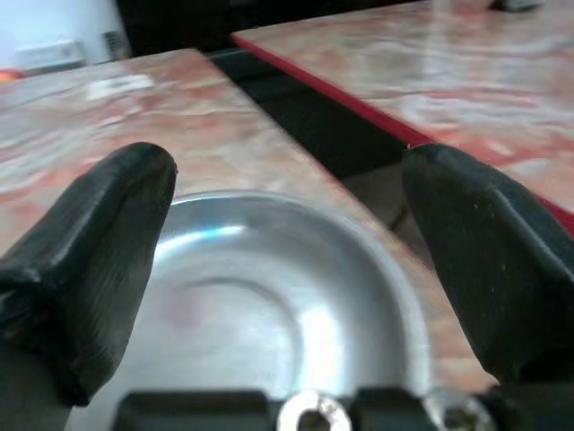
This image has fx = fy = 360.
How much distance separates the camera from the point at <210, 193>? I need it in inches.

8.6

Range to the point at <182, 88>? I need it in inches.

20.5

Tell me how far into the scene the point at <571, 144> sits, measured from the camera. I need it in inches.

11.5

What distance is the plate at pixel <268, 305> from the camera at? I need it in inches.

7.5

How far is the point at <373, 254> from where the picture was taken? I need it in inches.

7.0

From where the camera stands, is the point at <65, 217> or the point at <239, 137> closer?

point at <65, 217>

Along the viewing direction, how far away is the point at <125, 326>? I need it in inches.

2.8

